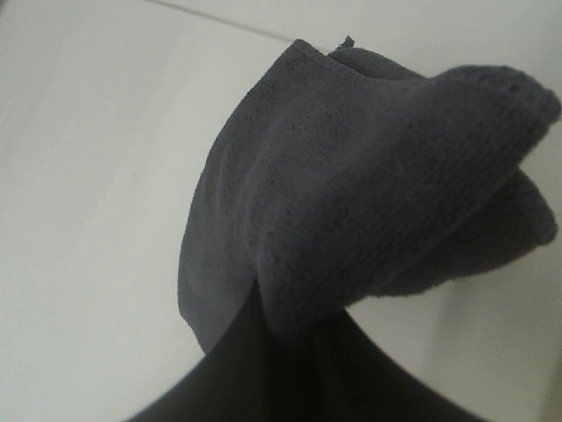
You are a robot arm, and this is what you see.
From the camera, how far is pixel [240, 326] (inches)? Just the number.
4

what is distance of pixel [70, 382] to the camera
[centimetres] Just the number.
36

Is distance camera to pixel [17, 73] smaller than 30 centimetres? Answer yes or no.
no

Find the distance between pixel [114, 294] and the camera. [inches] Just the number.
15

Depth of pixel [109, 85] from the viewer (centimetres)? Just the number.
42

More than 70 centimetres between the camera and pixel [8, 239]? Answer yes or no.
no

